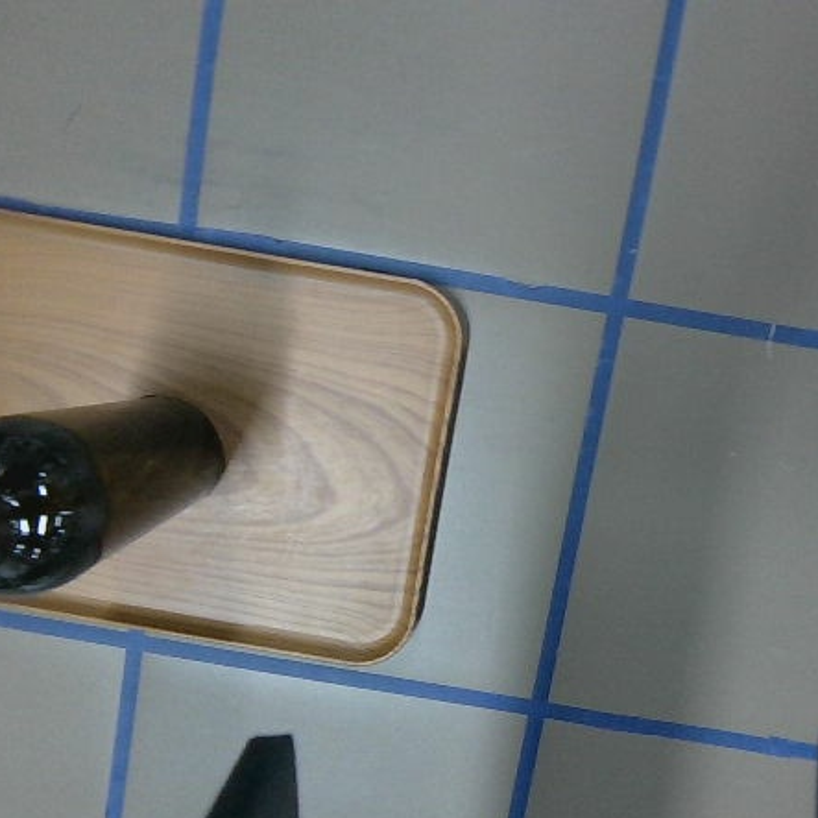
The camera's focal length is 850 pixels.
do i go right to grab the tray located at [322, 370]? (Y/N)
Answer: N
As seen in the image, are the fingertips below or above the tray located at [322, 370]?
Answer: below
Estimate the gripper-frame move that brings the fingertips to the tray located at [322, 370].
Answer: left by 105 mm, up by 66 mm, forward by 333 mm
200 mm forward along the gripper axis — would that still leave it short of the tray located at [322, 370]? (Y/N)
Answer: Y
